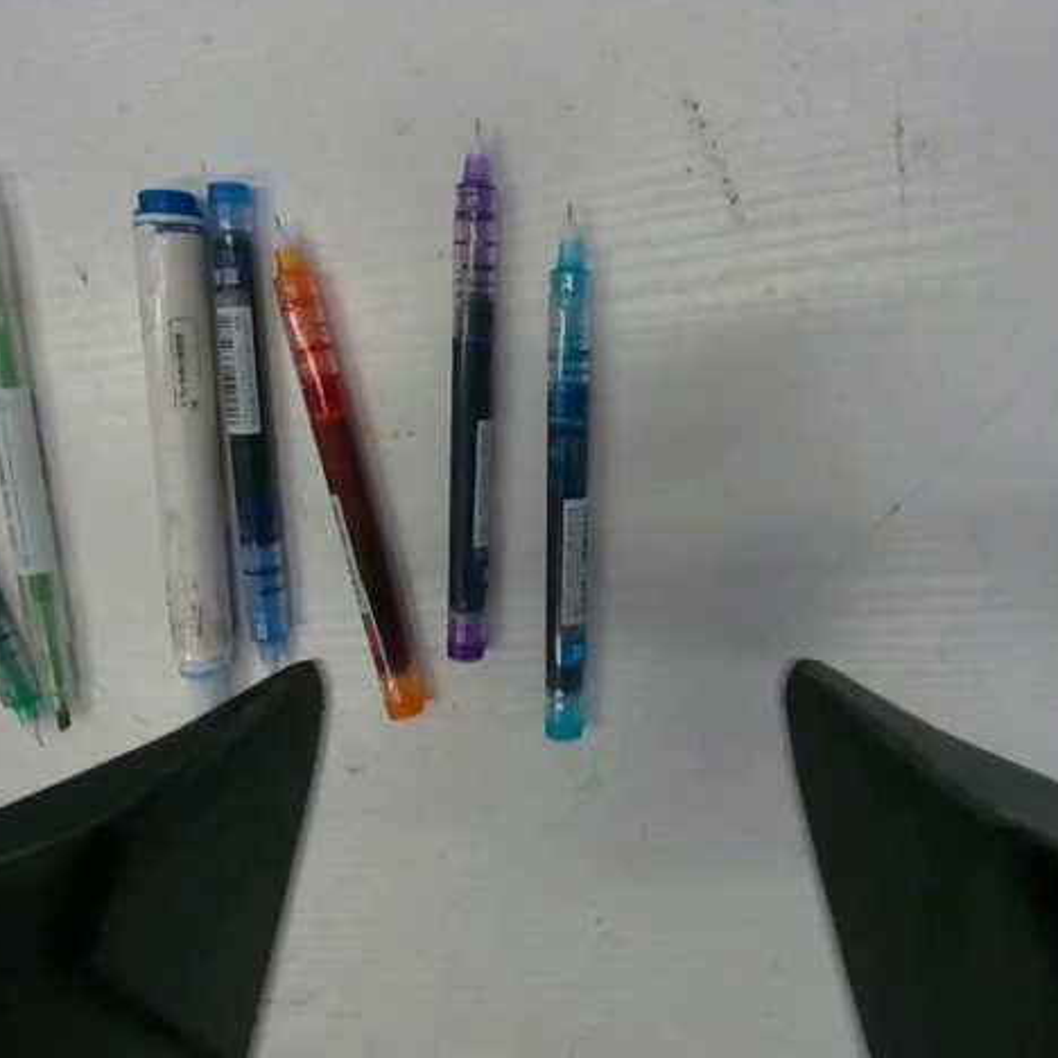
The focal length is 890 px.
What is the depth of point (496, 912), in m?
0.236
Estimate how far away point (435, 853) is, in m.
0.235
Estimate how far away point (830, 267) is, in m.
0.190
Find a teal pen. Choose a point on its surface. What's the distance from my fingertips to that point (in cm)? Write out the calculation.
Where the fingertips would meet: at (552, 637), depth: about 14.9 cm
Teal pen: at (566, 480), depth: about 20.0 cm
Ahead = object depth - fingertip depth = 20.0 - 14.9 = 5.1 cm
Right of the fingertips: about 0.3 cm
Down from the fingertips: about -2.9 cm
Straight-line distance = sqrt(ahead^2 + right^2 + down^2) = sqrt(5.1^2 + 0.3^2 + (-2.9)^2) = 5.9 cm
